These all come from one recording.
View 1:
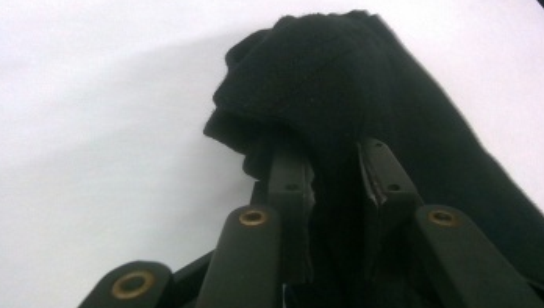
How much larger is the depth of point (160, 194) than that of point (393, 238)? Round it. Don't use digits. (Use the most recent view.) eight centimetres
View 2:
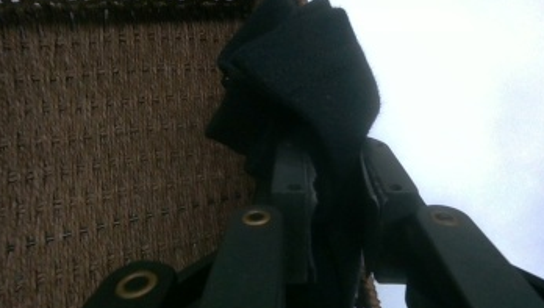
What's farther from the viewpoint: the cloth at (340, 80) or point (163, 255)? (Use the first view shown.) point (163, 255)
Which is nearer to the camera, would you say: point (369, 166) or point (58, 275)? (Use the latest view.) point (369, 166)
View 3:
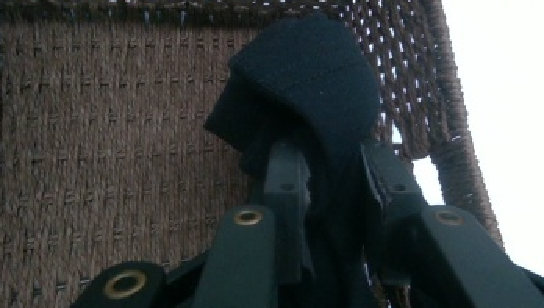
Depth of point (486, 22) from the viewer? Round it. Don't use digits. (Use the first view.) twenty-nine centimetres
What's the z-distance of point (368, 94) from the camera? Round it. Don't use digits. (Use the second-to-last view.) eleven centimetres
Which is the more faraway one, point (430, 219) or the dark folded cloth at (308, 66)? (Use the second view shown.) the dark folded cloth at (308, 66)
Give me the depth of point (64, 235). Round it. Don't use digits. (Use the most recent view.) twenty-one centimetres
